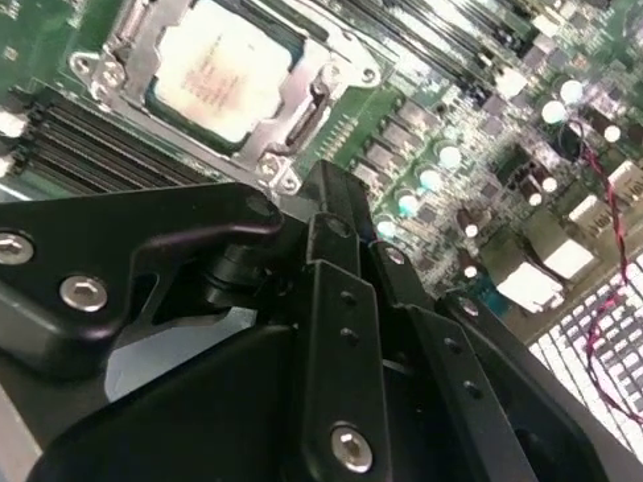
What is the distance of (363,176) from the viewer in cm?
21.7

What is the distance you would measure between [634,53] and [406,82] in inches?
3.38

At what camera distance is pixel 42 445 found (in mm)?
62

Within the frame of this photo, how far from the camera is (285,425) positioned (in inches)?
2.78

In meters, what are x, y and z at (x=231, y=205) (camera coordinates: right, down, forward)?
(-0.019, -0.008, 0.110)

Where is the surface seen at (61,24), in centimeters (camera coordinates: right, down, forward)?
(-9.8, -8.1, 18.7)

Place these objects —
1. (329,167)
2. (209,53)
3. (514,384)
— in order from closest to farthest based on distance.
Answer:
1. (514,384)
2. (329,167)
3. (209,53)

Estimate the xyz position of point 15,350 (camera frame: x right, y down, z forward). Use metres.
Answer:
(-0.041, 0.015, 0.068)

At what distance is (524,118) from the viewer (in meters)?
0.211

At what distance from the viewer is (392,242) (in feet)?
0.798

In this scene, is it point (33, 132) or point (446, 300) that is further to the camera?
point (33, 132)

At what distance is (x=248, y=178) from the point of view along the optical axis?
223 mm

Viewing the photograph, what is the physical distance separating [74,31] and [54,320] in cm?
16.3

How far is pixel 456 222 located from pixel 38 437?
203mm

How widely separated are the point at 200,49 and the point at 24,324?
145mm

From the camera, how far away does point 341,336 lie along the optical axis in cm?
8.5

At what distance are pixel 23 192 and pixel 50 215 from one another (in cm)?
16.6

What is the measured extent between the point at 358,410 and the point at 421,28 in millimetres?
158

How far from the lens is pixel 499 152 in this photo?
0.220m

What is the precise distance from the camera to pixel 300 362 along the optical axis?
0.262ft

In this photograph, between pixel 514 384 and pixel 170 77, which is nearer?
pixel 514 384

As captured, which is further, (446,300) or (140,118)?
(140,118)

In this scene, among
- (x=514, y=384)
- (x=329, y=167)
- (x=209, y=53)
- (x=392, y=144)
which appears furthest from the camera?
(x=392, y=144)
